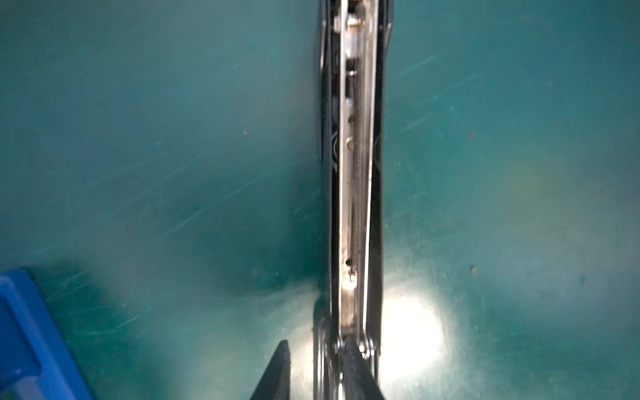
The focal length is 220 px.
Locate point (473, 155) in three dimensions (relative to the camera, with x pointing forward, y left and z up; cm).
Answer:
(11.7, -8.3, 2.8)

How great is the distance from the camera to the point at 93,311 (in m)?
0.12

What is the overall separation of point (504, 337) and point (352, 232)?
0.11 m

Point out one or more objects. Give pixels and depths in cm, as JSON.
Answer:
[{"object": "long black stapler", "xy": [355, 173], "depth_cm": 10.3}]

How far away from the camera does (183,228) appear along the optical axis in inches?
4.60

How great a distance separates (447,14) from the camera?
10.8 cm

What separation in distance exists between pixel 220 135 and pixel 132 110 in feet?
0.14

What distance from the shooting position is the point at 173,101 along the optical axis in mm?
109

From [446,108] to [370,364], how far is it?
128mm

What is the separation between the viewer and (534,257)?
0.410 ft

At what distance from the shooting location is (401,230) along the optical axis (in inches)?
4.75

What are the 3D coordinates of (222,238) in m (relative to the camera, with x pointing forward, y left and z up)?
(0.118, 0.049, -0.012)

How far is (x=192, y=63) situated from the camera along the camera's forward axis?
10.7cm

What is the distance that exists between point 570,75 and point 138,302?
0.25 m

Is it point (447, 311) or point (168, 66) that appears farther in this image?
point (447, 311)

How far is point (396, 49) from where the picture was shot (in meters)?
0.11
